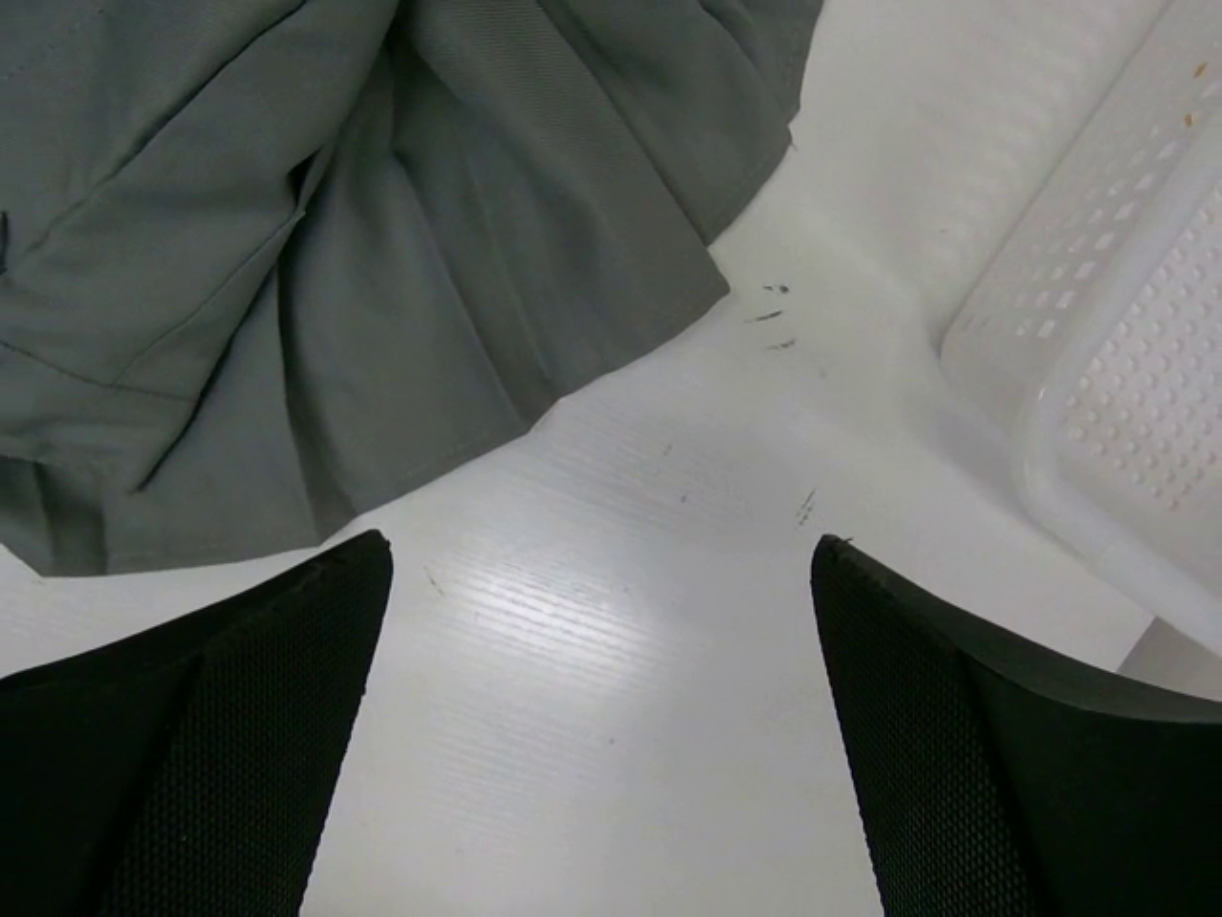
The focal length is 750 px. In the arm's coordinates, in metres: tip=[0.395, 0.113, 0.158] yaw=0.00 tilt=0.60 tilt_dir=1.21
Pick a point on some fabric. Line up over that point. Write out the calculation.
Fabric: pixel (329, 237)
Where the gripper would land: (525, 390)
Error right in the picture ≈ -0.062 m
Error up in the picture ≈ 0.056 m
Picture right, in the arm's axes = (cos(yaw), sin(yaw)) = (cos(0.00), sin(0.00)) = (1.000, 0.000)
Picture up, in the arm's axes = (-sin(yaw), cos(yaw)) = (0.000, 1.000)
Move = error right × picture right + error up × picture up = -0.062 × (1.000, 0.000) + 0.056 × (0.000, 1.000) = (-0.062, 0.056) m
Goal = tip + move = (0.395, 0.113) + (-0.062, 0.056) = (0.333, 0.169) m
Length of the move = √((-0.062)² + 0.056²) = 0.084 m
Lined up to begin with (within 0.02 m)? 0.084 ≥ 0.02, so no
